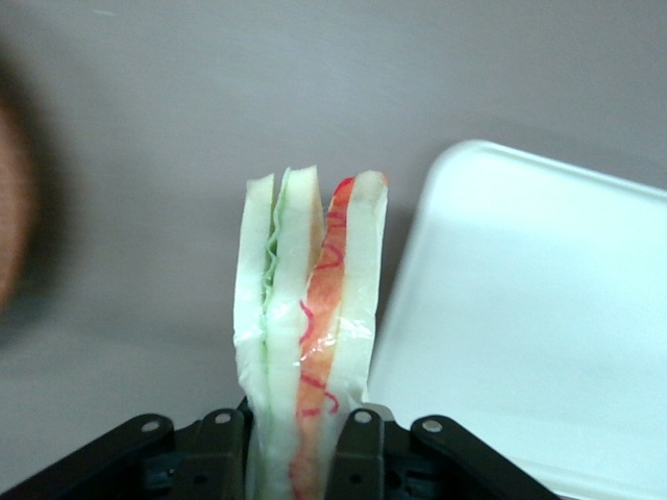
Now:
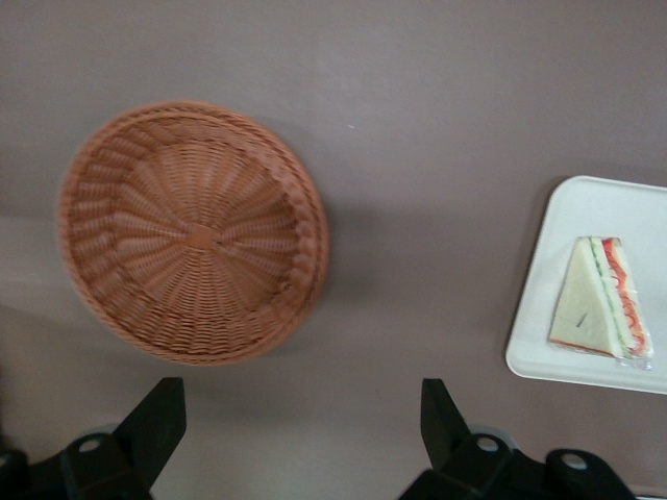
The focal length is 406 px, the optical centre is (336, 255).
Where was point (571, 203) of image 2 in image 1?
[464, 189]
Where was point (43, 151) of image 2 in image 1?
out of view
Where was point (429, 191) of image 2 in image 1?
[235, 142]
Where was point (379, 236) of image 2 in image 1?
[155, 209]
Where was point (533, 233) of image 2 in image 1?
[402, 232]
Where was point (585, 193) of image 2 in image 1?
[487, 174]
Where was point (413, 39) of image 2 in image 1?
out of view
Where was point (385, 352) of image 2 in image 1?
[170, 391]
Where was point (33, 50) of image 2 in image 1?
out of view
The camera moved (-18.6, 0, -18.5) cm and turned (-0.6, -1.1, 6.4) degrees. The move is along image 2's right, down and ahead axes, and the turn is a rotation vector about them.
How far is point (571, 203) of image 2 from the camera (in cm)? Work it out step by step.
Same point in image 1: (464, 189)
Lens distortion: small
Without the rotation = (464, 189) rotated by (0.6, 1.1, -6.4) degrees = (464, 170)
Parallax in x = 464 − 571 = -107 px
Pixels from centre = 464 − 336 = 128 px
Depth = (focal length × move right − pixels from centre × move ahead) ÷ parallax = (406 × (-18.6) − 128 × (-18.5)) ÷ (-107) = (-7551.6 − (-2368)) ÷ (-107) = -5183.6 ÷ (-107) = 48.4 cm
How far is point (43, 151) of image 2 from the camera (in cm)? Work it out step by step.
Same point in image 1: out of view, so can't triangulate
Estimated depth ≈ 46.4 cm
